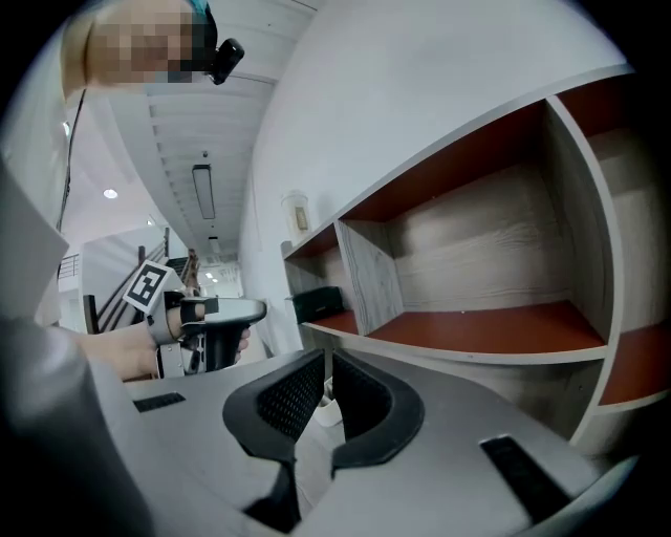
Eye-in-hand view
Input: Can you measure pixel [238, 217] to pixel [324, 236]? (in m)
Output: 3.521
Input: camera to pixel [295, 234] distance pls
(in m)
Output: 0.456
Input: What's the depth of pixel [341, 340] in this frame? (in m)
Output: 0.532
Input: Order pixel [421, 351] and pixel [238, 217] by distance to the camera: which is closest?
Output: pixel [421, 351]
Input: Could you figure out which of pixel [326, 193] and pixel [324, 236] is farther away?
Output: pixel [326, 193]
